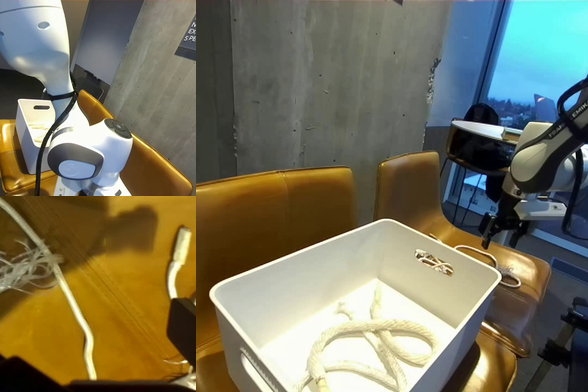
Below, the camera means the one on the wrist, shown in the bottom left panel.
Query: Is the spot at (162, 377) more than 19 inches from where the picture was taken?
Result: Nope
Query: Check whether the distance from the camera to the spot at (160, 268) is below 20 inches.
Result: Yep
Query: Who's farther from the camera here, the spot at (96, 233) or the spot at (122, 343)?
Result: The spot at (122, 343)
Query: Out of the spot at (88, 231) and the spot at (31, 347), which one is the farther away?
Result: The spot at (31, 347)
Query: So how far is the spot at (122, 343) from the spot at (96, 233)?
Result: Approximately 4.2 inches
Query: How far is the spot at (115, 331) from me, looking through this camera?
Result: Approximately 11.6 inches
Query: Let me check the distance from the spot at (160, 268) to the spot at (162, 377).
Result: Approximately 4.4 inches
